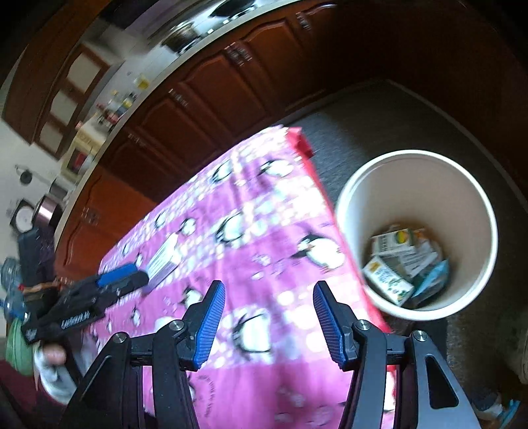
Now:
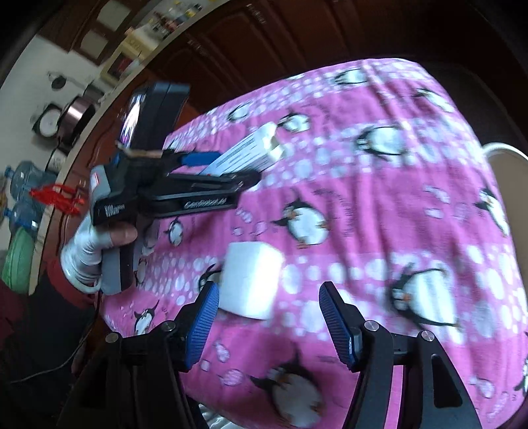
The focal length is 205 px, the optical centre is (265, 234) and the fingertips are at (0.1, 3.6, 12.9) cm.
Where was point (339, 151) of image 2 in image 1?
[207, 246]
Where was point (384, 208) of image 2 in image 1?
[229, 281]
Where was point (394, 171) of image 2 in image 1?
[235, 252]
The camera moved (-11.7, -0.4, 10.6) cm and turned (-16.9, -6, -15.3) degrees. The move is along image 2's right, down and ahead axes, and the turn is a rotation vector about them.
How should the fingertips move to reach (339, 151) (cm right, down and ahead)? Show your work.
Match in image 1: (207, 246)
Lens distortion: too large to triangulate
Depth by eye: about 18.1 cm
Right of the camera: about 7.3 cm
Down from the camera: about -8.3 cm
From the fingertips = (right, down, depth) - fingertips = (7.3, -8.3, 18.1) - (0.1, 3.6, 12.9) = (7.2, -11.9, 5.2) cm
Between the fingers? no
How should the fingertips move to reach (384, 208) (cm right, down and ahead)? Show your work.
Match in image 1: (229, 281)
Lens distortion: too large to triangulate
Depth by eye: about 14.2 cm
Right of the camera: about 9.4 cm
Down from the camera: about -2.1 cm
From the fingertips = (right, down, depth) - fingertips = (9.4, -2.1, 14.2) - (0.1, 3.6, 12.9) = (9.3, -5.7, 1.3) cm
Between the fingers? no
